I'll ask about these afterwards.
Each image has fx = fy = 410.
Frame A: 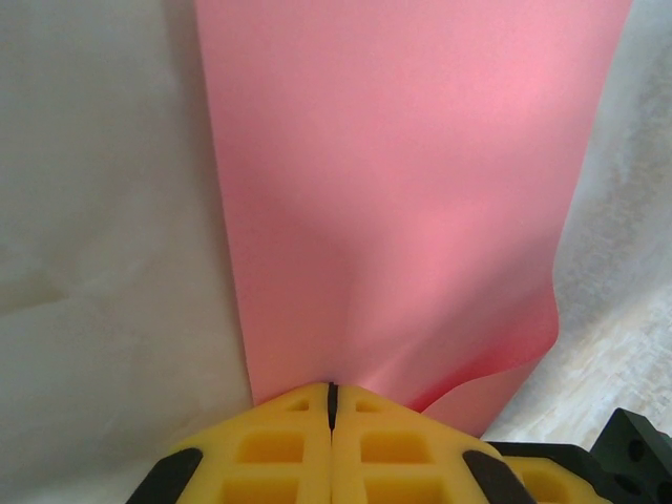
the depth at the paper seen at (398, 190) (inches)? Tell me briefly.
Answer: Roughly 3.0in.
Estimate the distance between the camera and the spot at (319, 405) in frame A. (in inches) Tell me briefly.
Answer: Looks like 3.1in.
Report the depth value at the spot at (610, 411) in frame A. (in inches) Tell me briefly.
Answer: 10.0in or so.
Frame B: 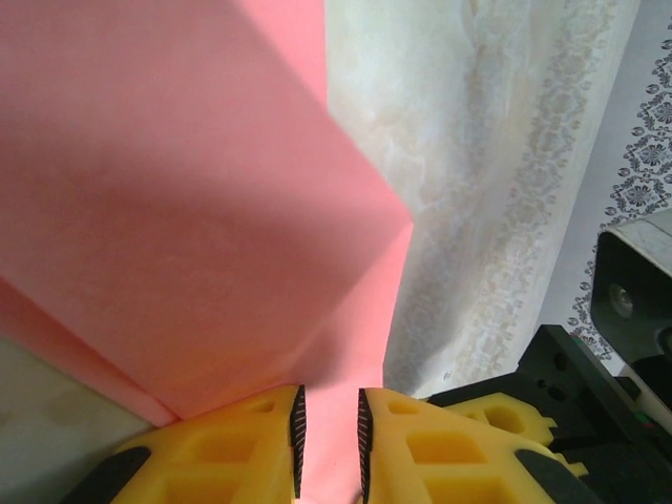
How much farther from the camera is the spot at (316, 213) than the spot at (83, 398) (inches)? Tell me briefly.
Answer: Something like 0.8in.
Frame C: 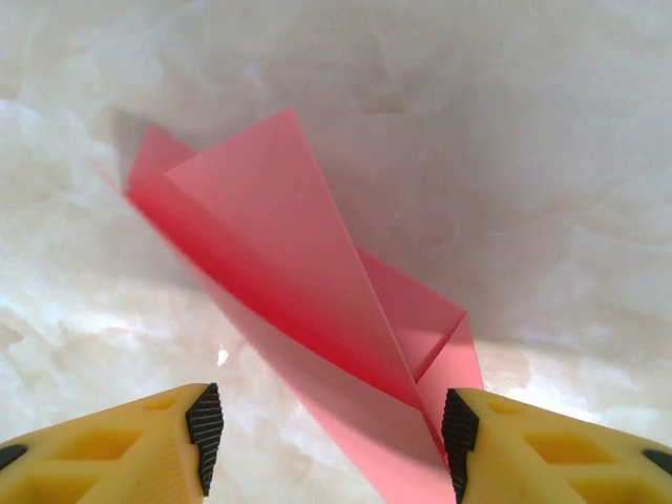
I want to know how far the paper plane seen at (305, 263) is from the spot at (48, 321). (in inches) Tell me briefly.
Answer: Straight line: 3.6in.
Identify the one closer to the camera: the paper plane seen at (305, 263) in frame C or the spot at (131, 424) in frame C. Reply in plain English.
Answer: The spot at (131, 424) in frame C, by the look of it.
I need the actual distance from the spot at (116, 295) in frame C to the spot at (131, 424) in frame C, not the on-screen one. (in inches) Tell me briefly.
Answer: Roughly 2.7in.
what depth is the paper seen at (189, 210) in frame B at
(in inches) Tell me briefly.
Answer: 2.3in.
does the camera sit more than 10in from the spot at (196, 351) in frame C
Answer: no
